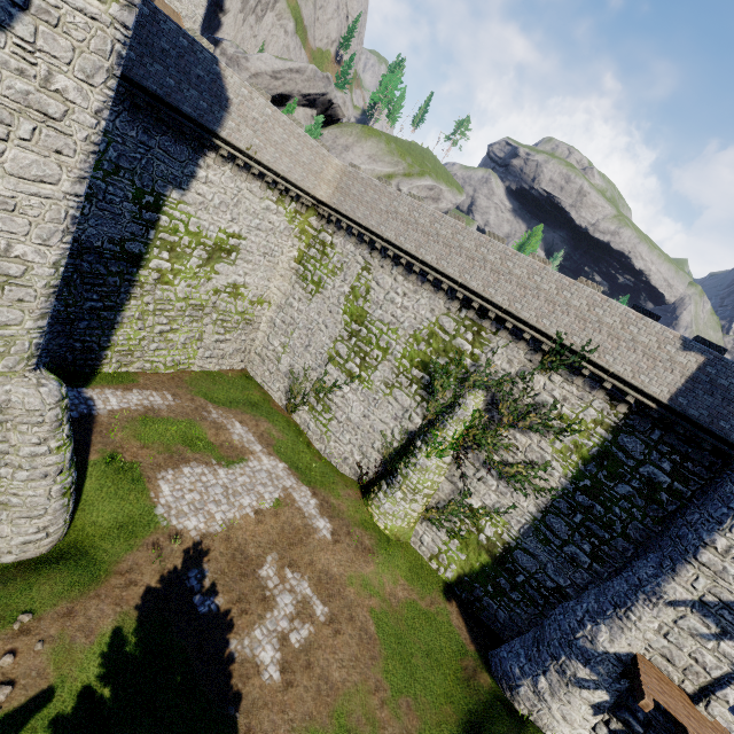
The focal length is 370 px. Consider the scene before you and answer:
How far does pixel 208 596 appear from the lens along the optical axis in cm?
1314

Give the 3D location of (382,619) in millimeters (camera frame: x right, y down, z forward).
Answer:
(696, 11370, 16500)

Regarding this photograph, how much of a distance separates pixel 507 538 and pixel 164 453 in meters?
17.2

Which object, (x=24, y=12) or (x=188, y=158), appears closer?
(x=24, y=12)

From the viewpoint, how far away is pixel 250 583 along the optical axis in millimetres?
14492

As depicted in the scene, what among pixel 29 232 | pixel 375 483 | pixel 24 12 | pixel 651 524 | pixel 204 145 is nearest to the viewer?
pixel 24 12

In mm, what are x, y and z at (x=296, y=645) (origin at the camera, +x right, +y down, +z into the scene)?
(-2596, 10236, 13508)

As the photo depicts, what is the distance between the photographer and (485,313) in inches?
749

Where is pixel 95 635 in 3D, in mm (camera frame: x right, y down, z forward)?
(-7789, 7723, 10539)

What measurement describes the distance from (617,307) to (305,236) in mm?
18591

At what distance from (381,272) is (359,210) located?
4.04m

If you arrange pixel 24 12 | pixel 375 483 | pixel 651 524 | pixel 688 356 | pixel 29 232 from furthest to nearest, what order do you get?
pixel 375 483, pixel 651 524, pixel 688 356, pixel 29 232, pixel 24 12

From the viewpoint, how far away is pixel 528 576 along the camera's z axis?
18.0 m

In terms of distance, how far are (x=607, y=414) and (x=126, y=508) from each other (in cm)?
2034

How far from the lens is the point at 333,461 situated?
2389 cm

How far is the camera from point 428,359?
67.6 ft

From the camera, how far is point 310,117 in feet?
186

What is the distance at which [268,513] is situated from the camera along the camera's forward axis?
1752 cm

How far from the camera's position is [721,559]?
12250 millimetres

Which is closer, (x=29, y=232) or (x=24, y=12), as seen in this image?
(x=24, y=12)

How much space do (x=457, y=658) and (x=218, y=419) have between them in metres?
16.7

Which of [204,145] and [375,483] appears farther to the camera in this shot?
[375,483]

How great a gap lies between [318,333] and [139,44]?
1549 cm
